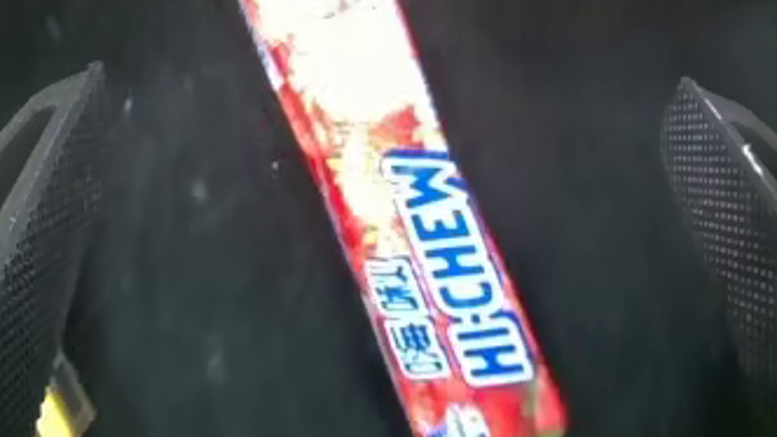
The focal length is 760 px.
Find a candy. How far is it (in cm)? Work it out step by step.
Pixel: (370, 167)
Edges: (321, 192), (444, 142)
Span in pixels = sqrt((444 - 321)^2 + (192 - 142)^2) = 133 px
True span ≈ 2.5 cm
Distance = focal length * true span / span in pixels = 760 * 2.5 / 133 = 14.3 cm
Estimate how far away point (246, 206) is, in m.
0.158
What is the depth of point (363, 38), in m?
0.144
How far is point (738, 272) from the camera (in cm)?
10.2
